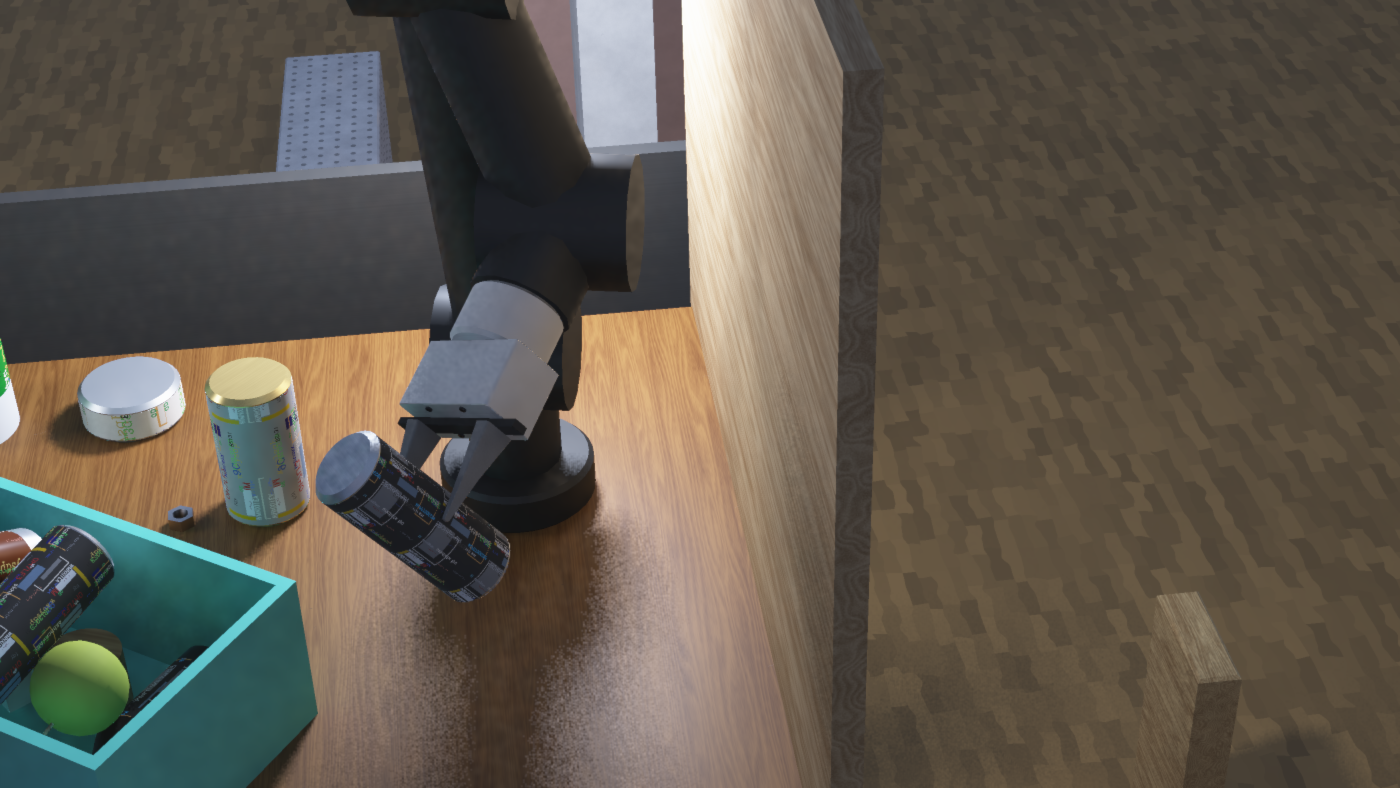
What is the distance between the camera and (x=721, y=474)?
171.6 cm

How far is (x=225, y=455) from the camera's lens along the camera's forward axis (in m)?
1.64

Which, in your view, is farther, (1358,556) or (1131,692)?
(1358,556)

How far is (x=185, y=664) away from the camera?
1449mm

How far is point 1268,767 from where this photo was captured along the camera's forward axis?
273.9 centimetres

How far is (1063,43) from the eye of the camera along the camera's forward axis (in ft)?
14.88

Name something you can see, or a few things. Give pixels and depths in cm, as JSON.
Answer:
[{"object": "can", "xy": [411, 517], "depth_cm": 131.6}]

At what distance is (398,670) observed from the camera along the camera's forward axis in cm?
152.9

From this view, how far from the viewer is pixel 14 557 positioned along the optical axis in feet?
4.73

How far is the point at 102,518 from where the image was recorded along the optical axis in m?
1.49

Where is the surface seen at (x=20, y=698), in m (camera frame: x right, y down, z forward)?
(-0.479, 0.215, 1.498)

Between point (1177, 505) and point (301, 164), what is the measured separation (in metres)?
1.55

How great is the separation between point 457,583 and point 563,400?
27.4 centimetres

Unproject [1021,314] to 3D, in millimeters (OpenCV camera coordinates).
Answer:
(552, -137, 3649)

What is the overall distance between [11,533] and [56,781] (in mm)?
219

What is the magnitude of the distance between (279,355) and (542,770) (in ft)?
1.92

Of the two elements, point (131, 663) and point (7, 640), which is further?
point (131, 663)
